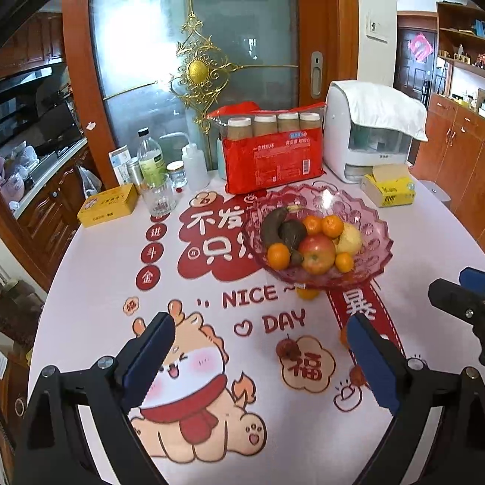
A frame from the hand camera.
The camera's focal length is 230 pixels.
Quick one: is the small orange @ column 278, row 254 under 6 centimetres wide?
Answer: Yes.
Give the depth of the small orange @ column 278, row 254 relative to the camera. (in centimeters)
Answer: 33.0 centimetres.
